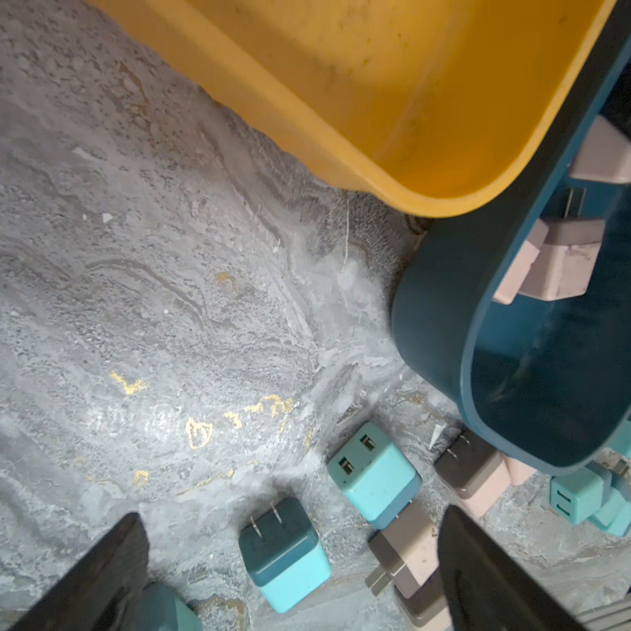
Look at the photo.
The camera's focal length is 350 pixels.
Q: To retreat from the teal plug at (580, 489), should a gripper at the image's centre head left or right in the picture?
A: left
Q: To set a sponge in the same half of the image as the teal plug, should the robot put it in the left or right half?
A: right
